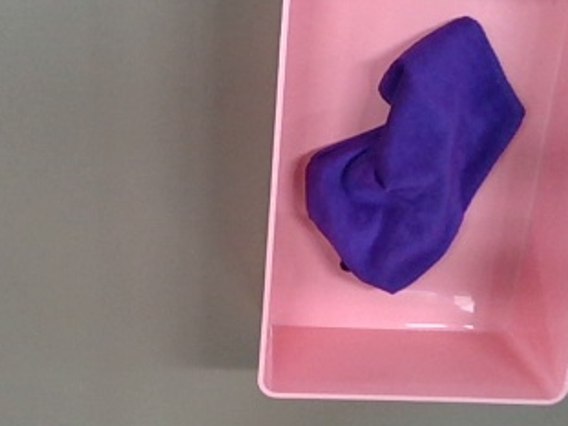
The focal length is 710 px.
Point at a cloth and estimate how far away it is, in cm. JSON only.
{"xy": [391, 189], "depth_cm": 54.9}
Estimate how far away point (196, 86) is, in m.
0.560
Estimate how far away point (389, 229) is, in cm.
57.5
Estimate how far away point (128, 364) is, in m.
0.640
